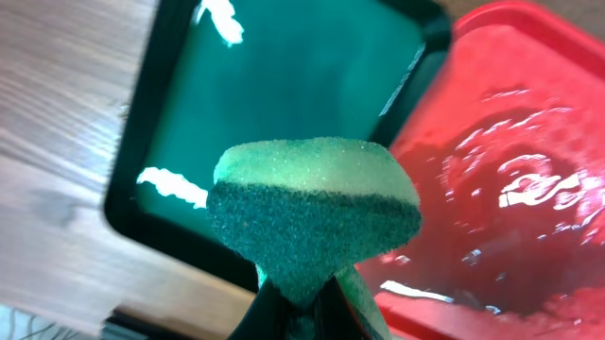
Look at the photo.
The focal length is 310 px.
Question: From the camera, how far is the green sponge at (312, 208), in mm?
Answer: About 65 millimeters.

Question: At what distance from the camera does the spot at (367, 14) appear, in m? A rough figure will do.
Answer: About 0.23 meters.

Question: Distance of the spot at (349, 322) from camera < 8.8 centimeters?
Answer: Yes.

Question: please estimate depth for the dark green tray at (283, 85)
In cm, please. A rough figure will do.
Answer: About 25 centimeters.

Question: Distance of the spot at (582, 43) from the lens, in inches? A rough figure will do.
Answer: About 8 inches.

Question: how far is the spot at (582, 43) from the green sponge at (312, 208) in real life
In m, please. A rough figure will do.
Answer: About 0.26 meters.

